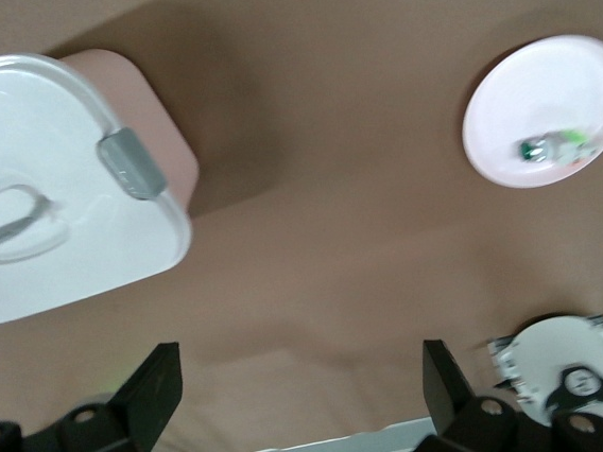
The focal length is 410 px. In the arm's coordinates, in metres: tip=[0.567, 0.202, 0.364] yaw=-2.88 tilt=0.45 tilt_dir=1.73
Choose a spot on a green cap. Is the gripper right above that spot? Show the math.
Green cap: at (528, 151)
Where the gripper would land: (331, 79)
Offset right in the image ≈ 0.240 m
Offset up in the image ≈ -0.083 m
Image right, in the arm's axes = (cos(yaw), sin(yaw)) = (cos(-2.88), sin(-2.88)) = (-0.966, -0.259)
Image up, in the arm's axes = (-sin(yaw), cos(yaw)) = (0.259, -0.966)
Move = offset right * image right + offset up * image up = 0.240 * (-0.966, -0.259) + (-0.083) * (0.259, -0.966) = (-0.253, 0.018) m
Goal = tip + move = (0.567, 0.202) + (-0.253, 0.018) = (0.314, 0.220) m
Length of the move = sqrt((-0.253)^2 + 0.018^2) = 0.254 m
Lined up (within 0.02 m)? 0.254 >= 0.02, so no
